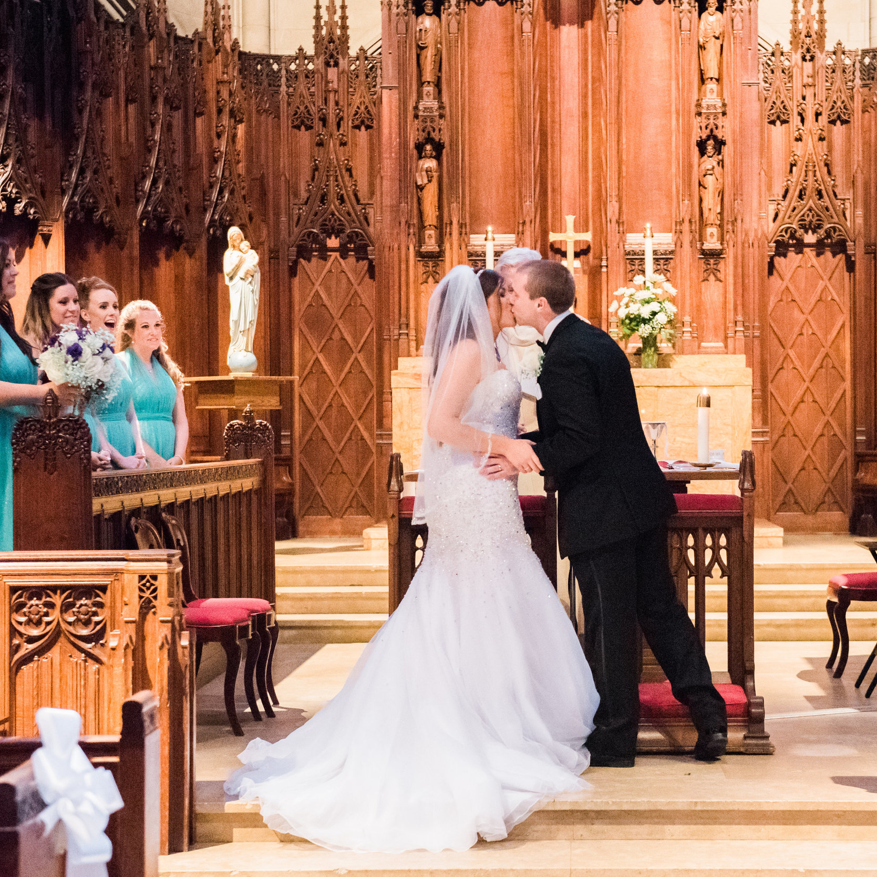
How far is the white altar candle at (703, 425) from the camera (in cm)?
567.2
